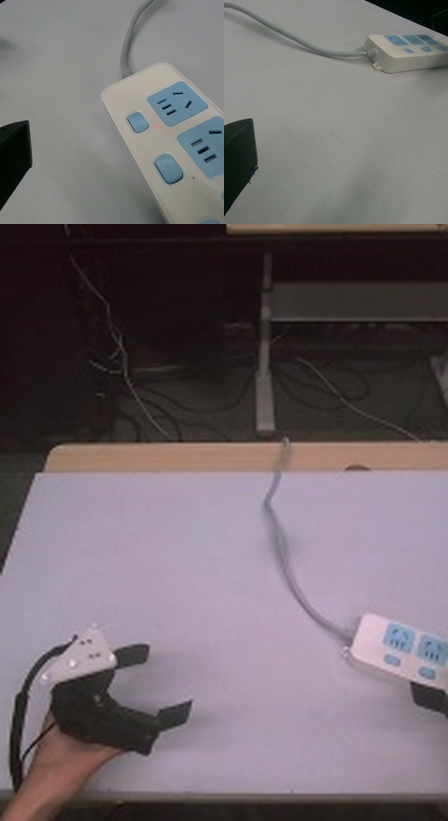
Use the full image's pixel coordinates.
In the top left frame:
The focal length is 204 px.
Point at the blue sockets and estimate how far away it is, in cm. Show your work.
Location: (176, 103)
Edge pixels: (156, 113), (196, 93)
Span in pixels = √((196 − 156)² + (113 − 93)²) = 45 px
Actual span ≈ 3.3 cm
Distance from the camera = focal length × actual span / span in pixels = 204 × 3.3 / 45 = 15.0 cm
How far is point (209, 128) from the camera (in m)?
0.132
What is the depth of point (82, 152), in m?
0.183
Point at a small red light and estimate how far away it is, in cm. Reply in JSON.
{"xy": [157, 126], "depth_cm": 14.4}
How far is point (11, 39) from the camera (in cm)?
36.7
